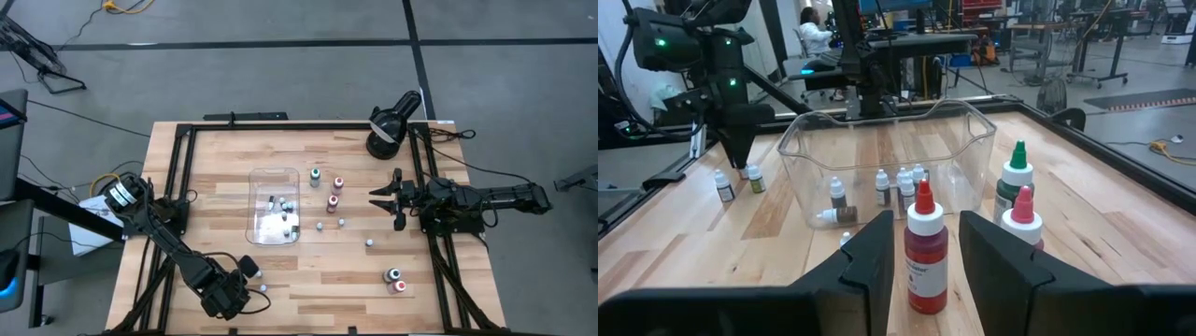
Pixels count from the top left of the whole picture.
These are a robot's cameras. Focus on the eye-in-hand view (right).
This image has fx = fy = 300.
(1) The tray at (793, 140) vs the red bottle at (924, 252): how much deeper into the scene is the first?
Solution: Along the optical axis, the tray at (793, 140) lies beyond the red bottle at (924, 252) by 5.0 inches.
(2) Pixel (628, 197) vs pixel (1065, 232): how much deeper into the scene is the first?
Solution: Along the optical axis, pixel (628, 197) lies beyond pixel (1065, 232) by 5.0 inches.
(3) Pixel (692, 206) vs pixel (1146, 241): how much deeper into the scene is the first?
Solution: Along the optical axis, pixel (692, 206) lies beyond pixel (1146, 241) by 4.6 inches.
(4) Pixel (996, 14) vs pixel (669, 25): how much deeper into the scene is the first?
Solution: Along the optical axis, pixel (996, 14) lies beyond pixel (669, 25) by 122.6 inches.
(5) The red bottle at (924, 252) and the tray at (793, 140): distance?
Solution: Measured point to point, the red bottle at (924, 252) and the tray at (793, 140) are 8.4 inches apart.
